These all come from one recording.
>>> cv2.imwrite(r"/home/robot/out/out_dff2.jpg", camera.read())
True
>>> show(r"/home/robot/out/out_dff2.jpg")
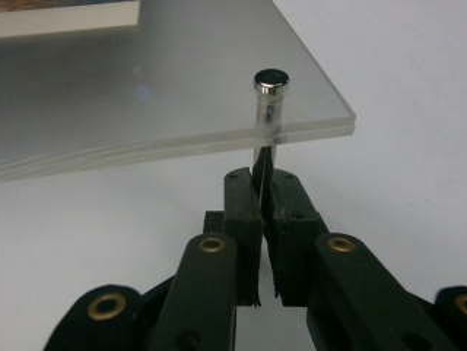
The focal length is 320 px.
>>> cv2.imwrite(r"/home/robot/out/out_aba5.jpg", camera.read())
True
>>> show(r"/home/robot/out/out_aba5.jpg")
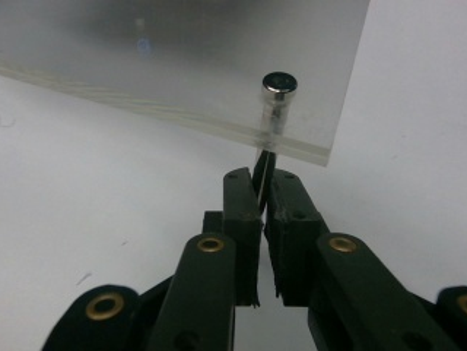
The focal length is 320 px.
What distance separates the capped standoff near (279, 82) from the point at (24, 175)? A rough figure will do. 5 inches
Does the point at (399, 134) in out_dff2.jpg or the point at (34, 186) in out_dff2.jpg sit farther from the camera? the point at (399, 134) in out_dff2.jpg
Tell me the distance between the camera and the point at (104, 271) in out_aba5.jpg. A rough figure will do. 5 inches
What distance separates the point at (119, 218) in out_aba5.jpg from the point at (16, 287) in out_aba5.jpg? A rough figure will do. 2 inches
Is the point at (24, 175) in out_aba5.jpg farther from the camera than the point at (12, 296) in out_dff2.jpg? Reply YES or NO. YES
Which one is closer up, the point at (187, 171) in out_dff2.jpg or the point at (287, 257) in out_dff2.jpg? the point at (287, 257) in out_dff2.jpg
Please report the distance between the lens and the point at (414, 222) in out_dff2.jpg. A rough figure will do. 5 inches
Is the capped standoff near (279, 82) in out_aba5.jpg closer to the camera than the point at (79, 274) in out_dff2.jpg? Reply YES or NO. YES
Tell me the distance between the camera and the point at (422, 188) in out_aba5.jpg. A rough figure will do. 5 inches
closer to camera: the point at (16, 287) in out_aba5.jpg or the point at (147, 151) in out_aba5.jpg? the point at (16, 287) in out_aba5.jpg
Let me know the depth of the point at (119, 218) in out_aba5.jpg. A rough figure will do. 5 inches
